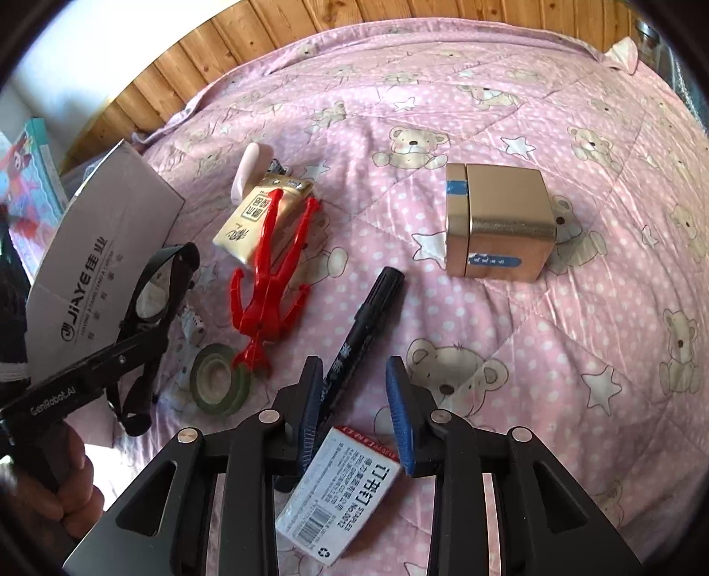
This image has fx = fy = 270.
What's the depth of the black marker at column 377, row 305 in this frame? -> It's 0.141 meters away.
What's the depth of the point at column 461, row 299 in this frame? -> It's 0.137 meters away.
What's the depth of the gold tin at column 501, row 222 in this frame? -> It's 0.101 meters away.
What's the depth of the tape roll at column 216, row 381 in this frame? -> It's 0.155 meters away.
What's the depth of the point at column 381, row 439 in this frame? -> It's 0.120 meters away.
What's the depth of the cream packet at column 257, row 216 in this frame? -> It's 0.178 meters away.
